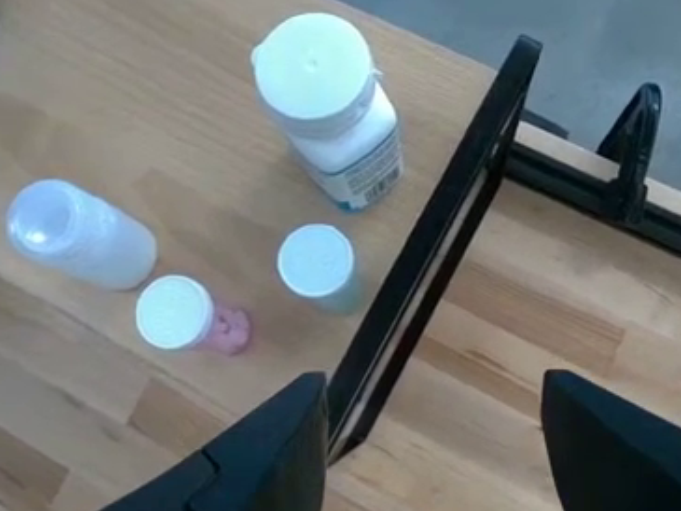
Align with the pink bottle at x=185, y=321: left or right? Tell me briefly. Left!
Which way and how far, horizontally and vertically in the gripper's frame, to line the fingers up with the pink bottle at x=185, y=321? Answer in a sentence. Move the gripper 0.08 meters to the left and 0.03 meters down.
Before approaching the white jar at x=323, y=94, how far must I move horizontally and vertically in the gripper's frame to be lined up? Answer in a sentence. Aligning the claw with the white jar at x=323, y=94 in the gripper's frame takes 0.03 meters to the left and 0.05 meters up.
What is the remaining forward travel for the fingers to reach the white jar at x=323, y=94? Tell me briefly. Approx. 0.11 meters.
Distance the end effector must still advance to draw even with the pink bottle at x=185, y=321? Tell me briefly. Roughly 0.10 meters ahead of the tips.
